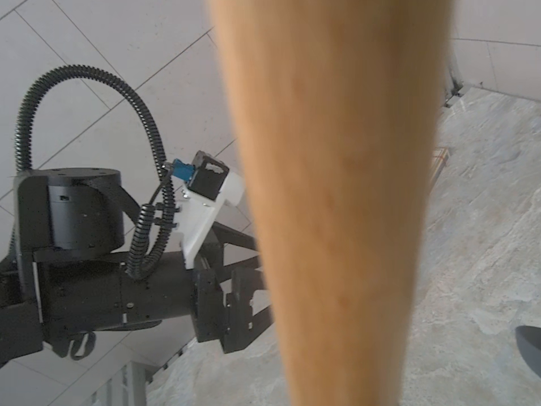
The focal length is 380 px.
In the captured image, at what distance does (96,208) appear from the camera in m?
0.332

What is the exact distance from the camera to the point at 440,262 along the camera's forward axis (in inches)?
17.48

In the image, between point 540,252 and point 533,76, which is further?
point 533,76

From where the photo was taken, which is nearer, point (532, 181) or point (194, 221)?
point (194, 221)

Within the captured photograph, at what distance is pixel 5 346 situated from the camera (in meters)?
0.328

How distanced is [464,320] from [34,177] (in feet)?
1.341

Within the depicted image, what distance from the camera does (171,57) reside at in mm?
564

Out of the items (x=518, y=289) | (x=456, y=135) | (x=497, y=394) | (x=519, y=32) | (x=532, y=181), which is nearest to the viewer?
(x=497, y=394)

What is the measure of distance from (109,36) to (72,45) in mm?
42

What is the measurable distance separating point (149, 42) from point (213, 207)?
305 mm

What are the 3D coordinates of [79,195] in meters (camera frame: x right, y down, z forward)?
(-0.140, -0.005, 0.327)

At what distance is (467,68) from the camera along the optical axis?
0.608 metres

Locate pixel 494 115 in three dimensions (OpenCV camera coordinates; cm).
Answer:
(35.3, -12.8, 54.4)

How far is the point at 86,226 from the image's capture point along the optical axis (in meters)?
0.331

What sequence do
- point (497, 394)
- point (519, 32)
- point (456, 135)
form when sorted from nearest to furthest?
point (497, 394) → point (519, 32) → point (456, 135)

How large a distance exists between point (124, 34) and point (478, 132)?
51.4cm

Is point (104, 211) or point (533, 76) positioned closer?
point (104, 211)

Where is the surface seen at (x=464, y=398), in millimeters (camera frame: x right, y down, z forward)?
(185, 174, 334)

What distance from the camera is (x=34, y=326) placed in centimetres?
33.6

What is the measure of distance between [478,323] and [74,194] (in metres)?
0.387

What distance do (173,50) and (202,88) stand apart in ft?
0.193

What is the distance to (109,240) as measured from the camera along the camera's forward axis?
338 mm

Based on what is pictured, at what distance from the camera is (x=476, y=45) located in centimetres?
55.5
